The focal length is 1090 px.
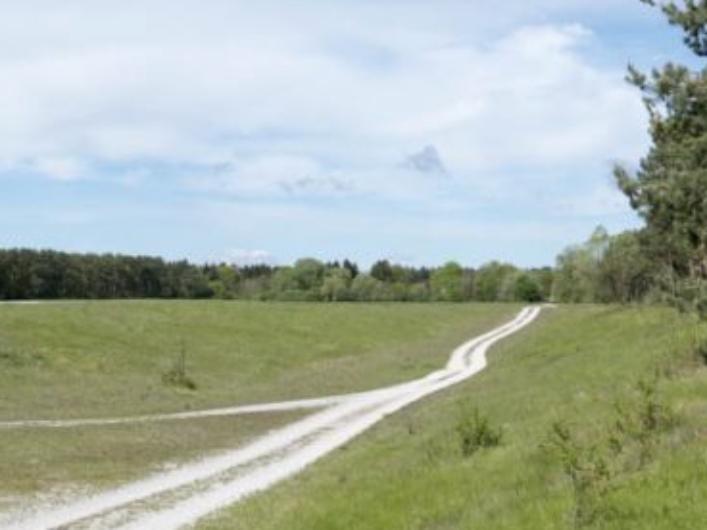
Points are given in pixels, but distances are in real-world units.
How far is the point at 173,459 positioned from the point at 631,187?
20925 millimetres

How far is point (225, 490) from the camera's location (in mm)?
26051

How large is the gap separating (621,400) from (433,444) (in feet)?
15.8

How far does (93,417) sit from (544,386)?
19.0m

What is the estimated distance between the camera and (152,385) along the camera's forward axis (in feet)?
204

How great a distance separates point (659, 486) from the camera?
12.9 m

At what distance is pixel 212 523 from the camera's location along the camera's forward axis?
20.5 meters

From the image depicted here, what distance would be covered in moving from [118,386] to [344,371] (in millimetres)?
15625

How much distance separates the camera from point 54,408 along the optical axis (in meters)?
49.0

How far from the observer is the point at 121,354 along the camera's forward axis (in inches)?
2860

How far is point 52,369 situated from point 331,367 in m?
19.2

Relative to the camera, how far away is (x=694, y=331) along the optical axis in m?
35.6

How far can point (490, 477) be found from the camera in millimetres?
17029

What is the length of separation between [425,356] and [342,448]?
4605cm

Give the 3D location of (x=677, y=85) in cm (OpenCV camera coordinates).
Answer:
(421, -241, 1469)

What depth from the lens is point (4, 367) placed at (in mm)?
63396

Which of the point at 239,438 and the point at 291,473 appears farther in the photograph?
the point at 239,438

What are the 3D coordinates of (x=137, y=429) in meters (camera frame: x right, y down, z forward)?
(-8.07, 5.95, 40.56)

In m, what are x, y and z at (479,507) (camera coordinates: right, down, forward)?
(1.55, 3.07, 14.84)

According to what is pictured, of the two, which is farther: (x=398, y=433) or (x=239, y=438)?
(x=239, y=438)
